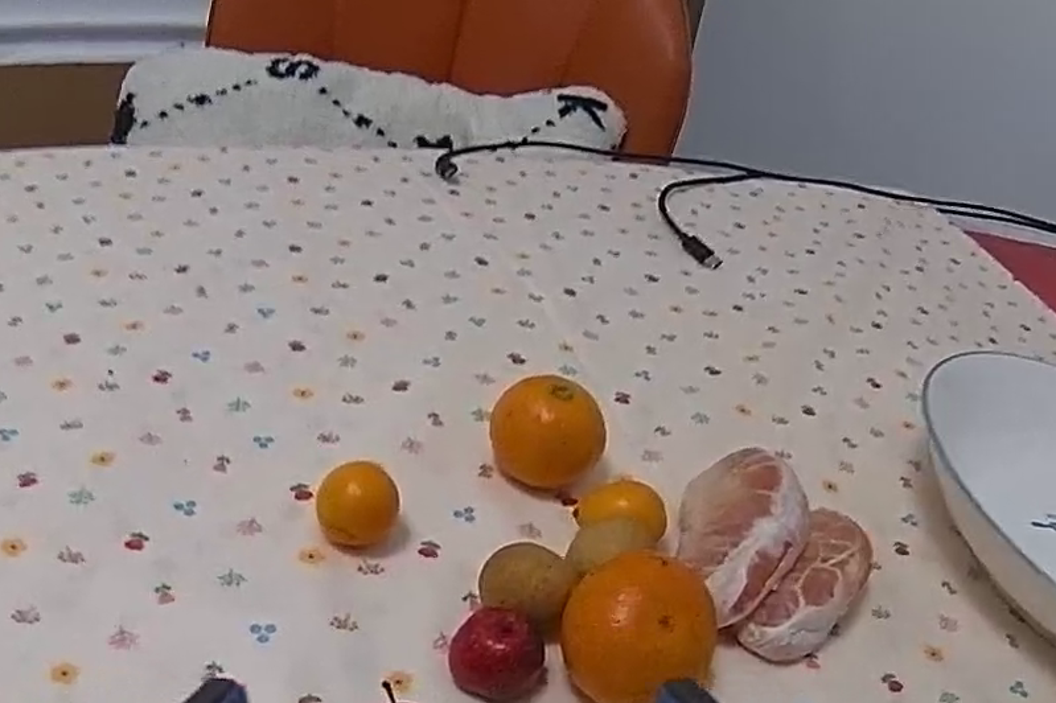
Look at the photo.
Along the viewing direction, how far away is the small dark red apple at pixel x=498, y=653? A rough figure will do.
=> 25 cm
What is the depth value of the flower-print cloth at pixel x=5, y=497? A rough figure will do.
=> 28 cm
